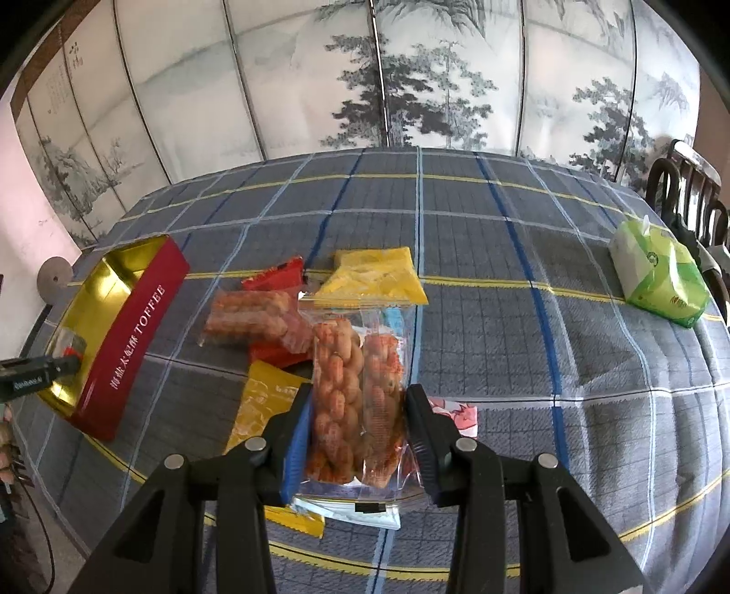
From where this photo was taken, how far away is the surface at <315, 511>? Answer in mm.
Roughly 111 millimetres.

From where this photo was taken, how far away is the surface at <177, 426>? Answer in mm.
Roughly 172 millimetres.

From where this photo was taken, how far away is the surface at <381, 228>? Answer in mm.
Roughly 289 millimetres.

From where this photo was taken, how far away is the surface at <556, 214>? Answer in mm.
Roughly 288 millimetres.

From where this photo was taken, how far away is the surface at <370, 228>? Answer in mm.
Roughly 291 millimetres.

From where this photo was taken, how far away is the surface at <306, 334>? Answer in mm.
Roughly 186 millimetres.

